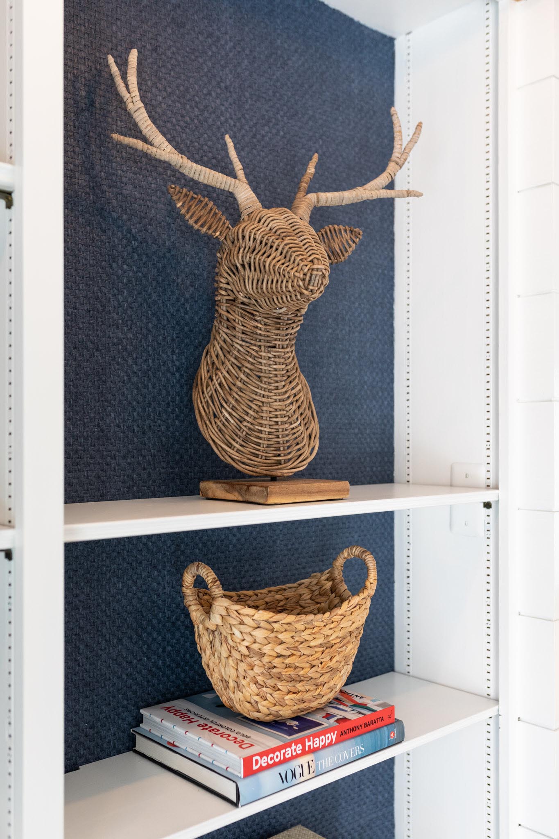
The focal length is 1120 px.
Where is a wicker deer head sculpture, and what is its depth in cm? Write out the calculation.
Position in the image: (259, 298)
Opposite edges: (135, 49), (272, 476)
Apparent span = √((272 − 135)² + (476 − 49)²) = 448 px
Real span ≈ 69.1 cm
Distance from the camera = focal length × real span ÷ apparent span = 1120 × 69.1 ÷ 448 = 172.8 cm
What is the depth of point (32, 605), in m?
1.343
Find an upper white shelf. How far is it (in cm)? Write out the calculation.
Position in the image: (249, 513)
Opposite edges: (64, 523), (497, 490)
Apparent span = √((497 − 64)² + (523 − 490)²) = 434 px
Real span ≈ 61.5 cm
Distance from the camera = focal length × real span ÷ apparent span = 1120 × 61.5 ÷ 434 = 158.7 cm
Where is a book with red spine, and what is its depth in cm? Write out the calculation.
Position in the image: (262, 738)
Opposite edges: (147, 730), (393, 720)
Apparent span = √((393 − 147)² + (730 − 720)²) = 246 px
Real span ≈ 37.3 cm
Distance from the camera = focal length × real span ÷ apparent span = 1120 × 37.3 ÷ 246 = 169.8 cm
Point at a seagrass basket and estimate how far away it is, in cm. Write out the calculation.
Position in the image: (280, 638)
Opposite edges: (203, 656), (365, 616)
Apparent span = √((365 − 203)² + (656 − 616)²) = 167 px
Real span ≈ 25.1 cm
Distance from the camera = focal length × real span ÷ apparent span = 1120 × 25.1 ÷ 167 = 168.3 cm
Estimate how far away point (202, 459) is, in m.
1.879
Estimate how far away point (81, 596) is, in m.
1.721
